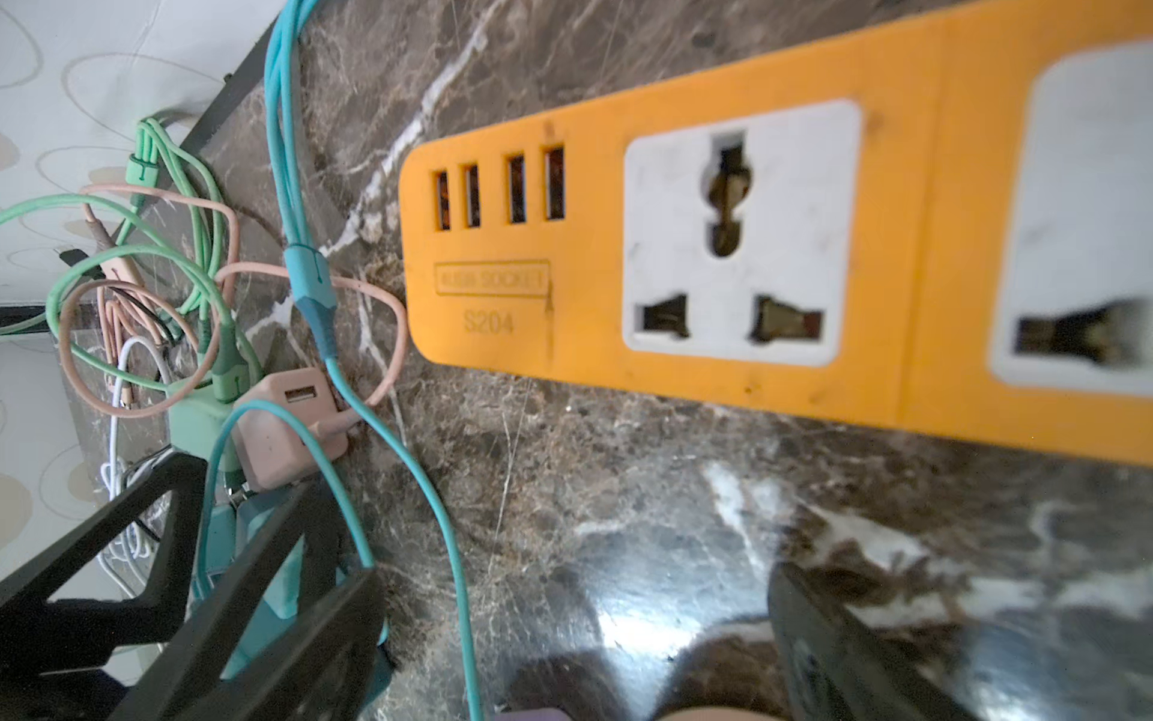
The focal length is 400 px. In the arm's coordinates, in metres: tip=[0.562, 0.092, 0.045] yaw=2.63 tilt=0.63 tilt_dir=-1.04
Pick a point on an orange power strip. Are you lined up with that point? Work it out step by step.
Orange power strip: pixel (842, 229)
Where the gripper would land if it went straight down: (620, 529)
Gap right in the picture ≈ 0.047 m
Gap up in the picture ≈ 0.072 m
Picture right, in the arm's axes = (cos(yaw), sin(yaw)) = (cos(2.63), sin(2.63)) = (-0.872, 0.490)
Picture up, in the arm's axes = (-sin(yaw), cos(yaw)) = (-0.490, -0.872)
Move = gap right × picture right + gap up × picture up = 0.047 × (-0.872, 0.490) + 0.072 × (-0.490, -0.872) = (-0.076, -0.040) m
Target = tip + move = (0.562, 0.092) + (-0.076, -0.040) = (0.486, 0.052) m
Length of the move = √((-0.076)² + (-0.040)²) = 0.086 m
Lined up (within 0.02 m)? 0.086 ≥ 0.02, so no
